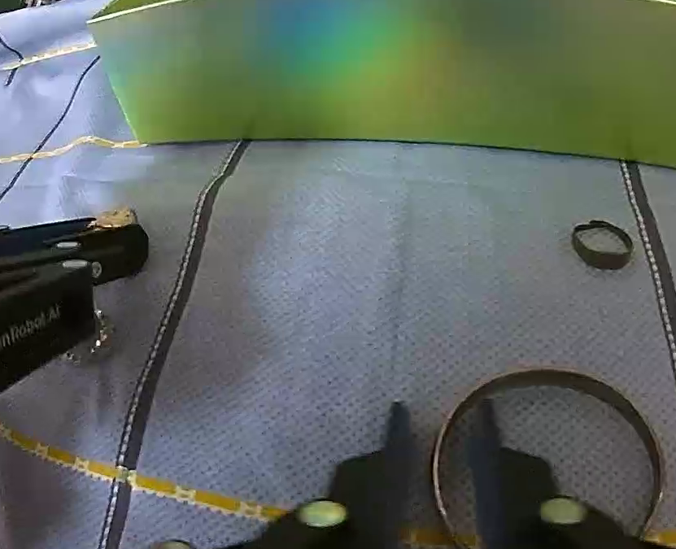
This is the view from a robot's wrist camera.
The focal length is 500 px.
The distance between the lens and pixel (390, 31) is 0.160 m.
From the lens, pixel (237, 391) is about 0.146 m away.
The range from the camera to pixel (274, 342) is 0.154 m.
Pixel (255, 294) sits 0.167 m from the camera.
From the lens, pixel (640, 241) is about 0.151 m away.
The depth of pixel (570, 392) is 0.125 m.
